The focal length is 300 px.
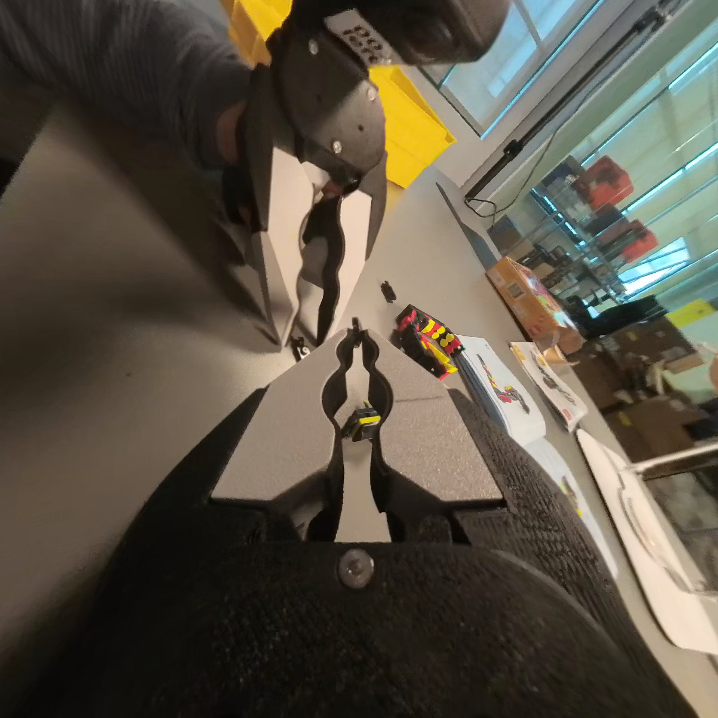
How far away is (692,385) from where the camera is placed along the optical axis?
418.9 cm

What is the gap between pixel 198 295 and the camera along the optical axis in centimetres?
16.9

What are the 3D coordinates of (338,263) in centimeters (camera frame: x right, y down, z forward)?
(-1.3, -5.9, 18.8)

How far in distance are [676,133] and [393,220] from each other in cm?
529.1

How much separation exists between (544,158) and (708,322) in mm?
3588

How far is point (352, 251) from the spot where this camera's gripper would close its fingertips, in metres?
0.067

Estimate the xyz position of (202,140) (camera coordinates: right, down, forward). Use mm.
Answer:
(-103, -143, 197)

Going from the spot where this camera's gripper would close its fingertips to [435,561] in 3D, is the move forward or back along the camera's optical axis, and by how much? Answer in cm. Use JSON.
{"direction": "back", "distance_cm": 10.3}

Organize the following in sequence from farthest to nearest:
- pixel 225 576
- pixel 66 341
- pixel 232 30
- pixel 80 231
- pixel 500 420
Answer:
1. pixel 232 30
2. pixel 500 420
3. pixel 80 231
4. pixel 66 341
5. pixel 225 576

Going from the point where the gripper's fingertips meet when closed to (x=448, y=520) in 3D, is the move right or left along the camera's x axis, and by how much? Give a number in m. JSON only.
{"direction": "right", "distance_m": 0.019}

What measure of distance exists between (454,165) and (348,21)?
3.696 metres

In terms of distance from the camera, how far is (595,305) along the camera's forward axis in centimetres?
404.9

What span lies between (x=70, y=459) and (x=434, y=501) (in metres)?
0.123

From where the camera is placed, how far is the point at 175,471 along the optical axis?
0.071 metres

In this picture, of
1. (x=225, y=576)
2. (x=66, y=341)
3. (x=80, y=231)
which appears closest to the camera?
(x=225, y=576)

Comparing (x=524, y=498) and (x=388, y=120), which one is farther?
(x=388, y=120)

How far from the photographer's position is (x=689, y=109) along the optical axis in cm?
327.1

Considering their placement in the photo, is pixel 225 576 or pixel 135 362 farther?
pixel 135 362

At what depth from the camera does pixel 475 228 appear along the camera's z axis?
73.1 centimetres

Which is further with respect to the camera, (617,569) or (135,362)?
(617,569)

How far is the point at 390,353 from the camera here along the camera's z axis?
0.371 feet

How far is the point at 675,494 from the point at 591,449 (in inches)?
179.60

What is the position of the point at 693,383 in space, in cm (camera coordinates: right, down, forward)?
(464.1, 34.0, 418.4)

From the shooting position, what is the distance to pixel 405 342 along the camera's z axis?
256 millimetres

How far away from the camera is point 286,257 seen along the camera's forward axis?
0.537 feet

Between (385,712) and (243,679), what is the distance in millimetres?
19

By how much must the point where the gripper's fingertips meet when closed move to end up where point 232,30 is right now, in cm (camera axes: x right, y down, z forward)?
(-15.4, -38.6, 21.3)
